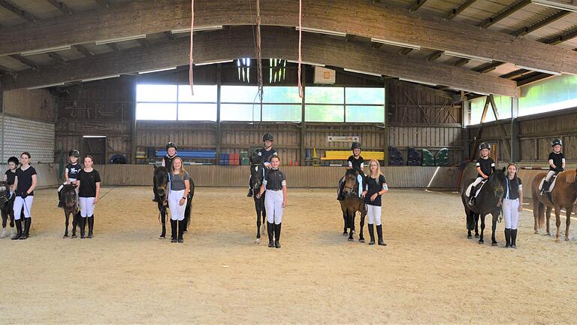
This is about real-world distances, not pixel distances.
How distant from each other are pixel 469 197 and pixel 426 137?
17099 mm

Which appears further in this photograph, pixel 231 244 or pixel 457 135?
pixel 457 135

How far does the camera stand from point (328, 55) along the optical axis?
17641 millimetres

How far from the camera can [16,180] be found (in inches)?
293

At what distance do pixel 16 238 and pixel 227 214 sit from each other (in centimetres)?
511

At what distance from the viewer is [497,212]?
7.29 metres

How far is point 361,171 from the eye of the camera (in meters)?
7.64

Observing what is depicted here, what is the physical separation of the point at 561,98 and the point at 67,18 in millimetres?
19424

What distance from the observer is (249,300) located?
4.16 meters

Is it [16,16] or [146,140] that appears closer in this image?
[16,16]

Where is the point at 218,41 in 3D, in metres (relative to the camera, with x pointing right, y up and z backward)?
(-3.15, 5.40, -17.48)

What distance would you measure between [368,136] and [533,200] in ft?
50.0

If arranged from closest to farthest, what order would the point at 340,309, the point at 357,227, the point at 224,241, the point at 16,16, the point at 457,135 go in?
the point at 340,309
the point at 224,241
the point at 357,227
the point at 16,16
the point at 457,135

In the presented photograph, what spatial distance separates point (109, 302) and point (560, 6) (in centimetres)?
1097

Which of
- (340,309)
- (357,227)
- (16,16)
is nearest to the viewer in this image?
(340,309)

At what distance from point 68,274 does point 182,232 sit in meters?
2.72

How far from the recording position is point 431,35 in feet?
43.5

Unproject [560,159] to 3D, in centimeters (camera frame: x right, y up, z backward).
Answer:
(579, 6, -830)

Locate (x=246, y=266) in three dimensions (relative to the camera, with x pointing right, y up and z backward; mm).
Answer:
(-598, -1493, -5602)

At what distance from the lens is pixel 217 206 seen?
13195mm

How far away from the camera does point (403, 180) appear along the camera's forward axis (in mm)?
23250

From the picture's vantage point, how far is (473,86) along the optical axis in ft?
58.4

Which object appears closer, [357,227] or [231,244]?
[231,244]
